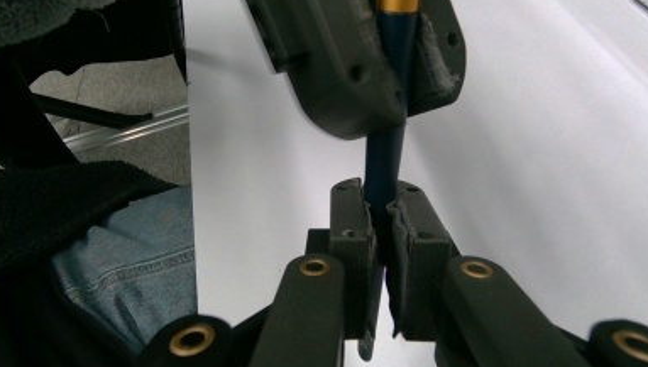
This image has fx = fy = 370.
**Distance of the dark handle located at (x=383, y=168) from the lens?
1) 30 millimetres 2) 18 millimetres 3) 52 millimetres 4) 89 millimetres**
4

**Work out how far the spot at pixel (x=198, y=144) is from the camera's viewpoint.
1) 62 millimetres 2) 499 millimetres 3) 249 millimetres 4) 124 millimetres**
3

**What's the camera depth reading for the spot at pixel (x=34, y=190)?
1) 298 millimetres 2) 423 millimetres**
1

